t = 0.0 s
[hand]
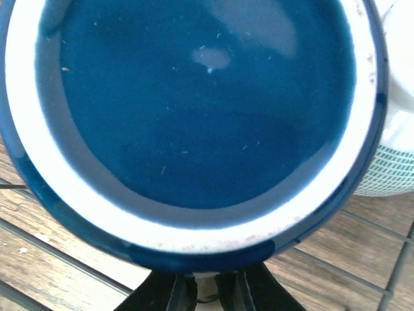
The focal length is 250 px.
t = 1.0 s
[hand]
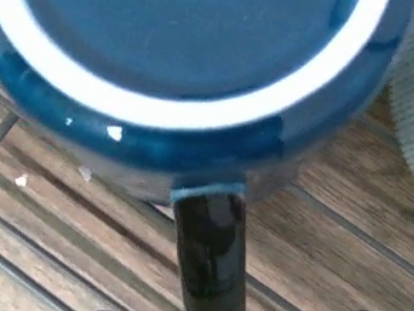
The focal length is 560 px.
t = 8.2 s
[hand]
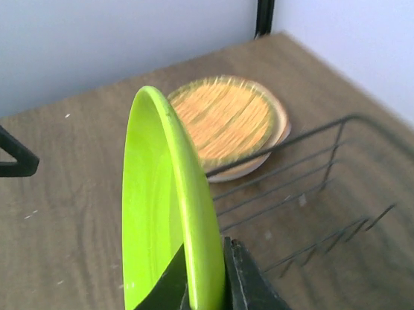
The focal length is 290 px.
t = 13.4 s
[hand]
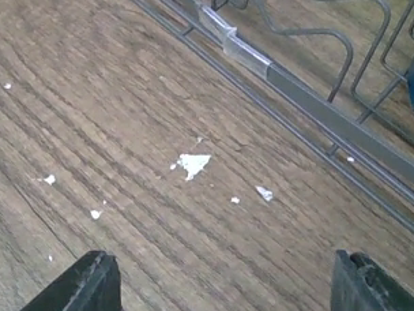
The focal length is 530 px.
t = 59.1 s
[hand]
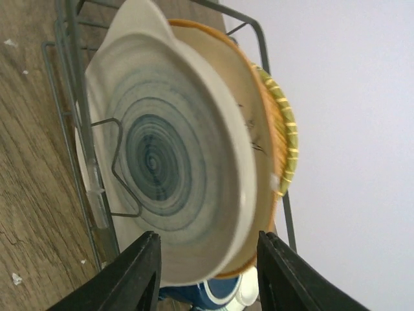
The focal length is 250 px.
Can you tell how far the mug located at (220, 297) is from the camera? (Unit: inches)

That's 9.3 inches.

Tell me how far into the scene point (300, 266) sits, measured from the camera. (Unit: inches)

About 2.6 inches.

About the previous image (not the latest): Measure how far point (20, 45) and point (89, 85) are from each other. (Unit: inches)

Somewhere around 2.2 inches.

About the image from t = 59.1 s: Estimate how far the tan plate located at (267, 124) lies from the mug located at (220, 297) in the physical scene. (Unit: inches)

Just about 7.0 inches.

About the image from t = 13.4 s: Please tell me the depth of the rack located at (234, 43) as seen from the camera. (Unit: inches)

Close to 8.0 inches.

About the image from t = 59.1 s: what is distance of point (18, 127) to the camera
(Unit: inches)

About 8.3 inches from the camera.

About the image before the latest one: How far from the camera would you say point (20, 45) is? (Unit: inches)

I'd say 13.0 inches.

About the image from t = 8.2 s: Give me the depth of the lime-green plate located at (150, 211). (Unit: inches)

Approximately 6.8 inches.

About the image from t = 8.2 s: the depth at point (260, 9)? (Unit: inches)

I'd say 26.3 inches.

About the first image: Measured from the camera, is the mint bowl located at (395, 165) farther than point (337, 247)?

No

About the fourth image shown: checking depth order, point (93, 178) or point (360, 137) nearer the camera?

point (360, 137)

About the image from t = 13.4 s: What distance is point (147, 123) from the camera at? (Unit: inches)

Depth: 12.1 inches.

